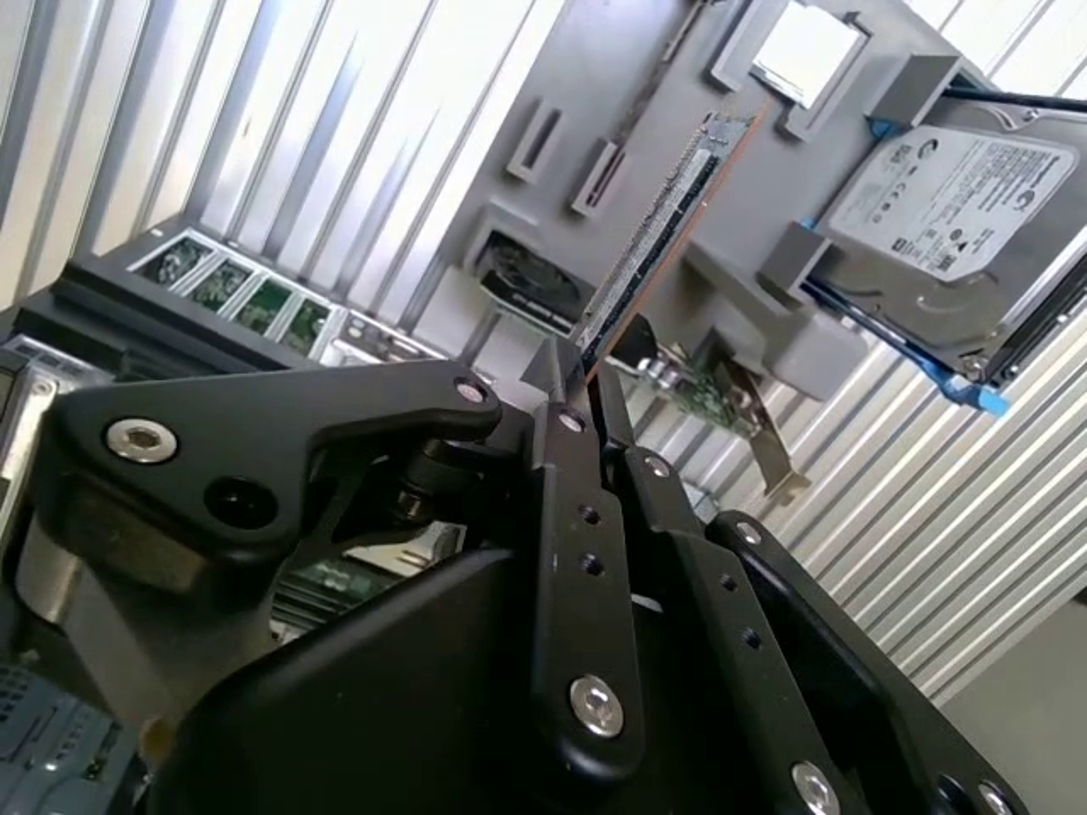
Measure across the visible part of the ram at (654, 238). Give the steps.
Actual size ~ 5.8 cm
Edge pixels: (581, 355), (731, 116)
Apparent size = sqrt((731 - 581)**2 + (355 - 116)**2) = 282 px
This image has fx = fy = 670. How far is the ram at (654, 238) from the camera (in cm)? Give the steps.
Depth = focal length * actual size / apparent size = 670 * 5.8 / 282 = 13.8 cm
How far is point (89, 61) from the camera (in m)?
0.300
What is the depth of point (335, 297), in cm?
35.9
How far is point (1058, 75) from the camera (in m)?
0.348
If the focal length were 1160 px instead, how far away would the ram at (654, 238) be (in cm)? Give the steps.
Depth = focal length * actual size / apparent size = 1160 * 5.8 / 282 = 23.9 cm
